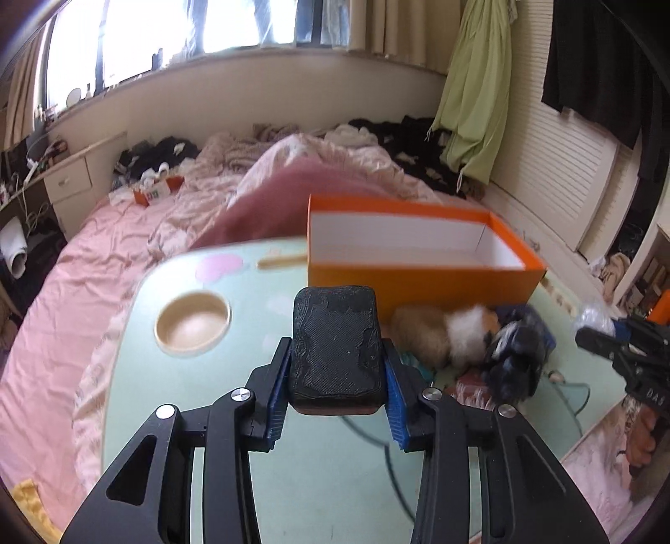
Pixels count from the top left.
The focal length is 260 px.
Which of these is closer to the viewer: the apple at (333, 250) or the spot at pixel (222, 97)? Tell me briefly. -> I'd need a view that shows the apple, and this one doesn't.
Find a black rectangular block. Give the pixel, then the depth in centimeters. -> (335, 318), 11.2 cm
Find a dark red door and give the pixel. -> I can't see the dark red door here.
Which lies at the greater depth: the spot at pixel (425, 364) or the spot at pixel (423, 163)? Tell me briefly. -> The spot at pixel (423, 163) is deeper.
